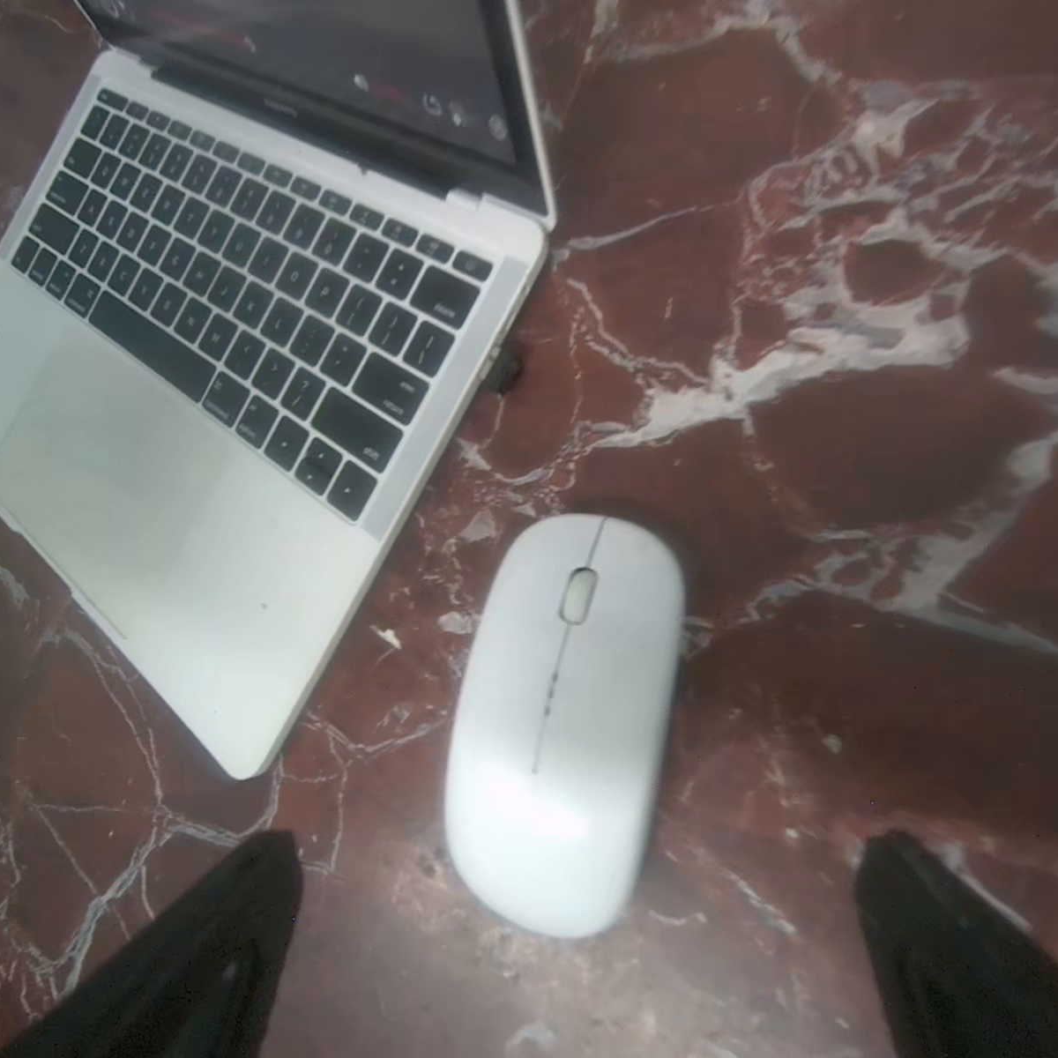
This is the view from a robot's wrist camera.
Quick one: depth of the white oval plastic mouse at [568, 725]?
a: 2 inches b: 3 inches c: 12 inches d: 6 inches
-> d
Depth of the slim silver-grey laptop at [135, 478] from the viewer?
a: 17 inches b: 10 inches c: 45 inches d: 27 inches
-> b
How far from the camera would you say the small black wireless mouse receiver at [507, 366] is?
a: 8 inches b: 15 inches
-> a
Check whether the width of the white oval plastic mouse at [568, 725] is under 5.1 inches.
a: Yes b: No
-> a
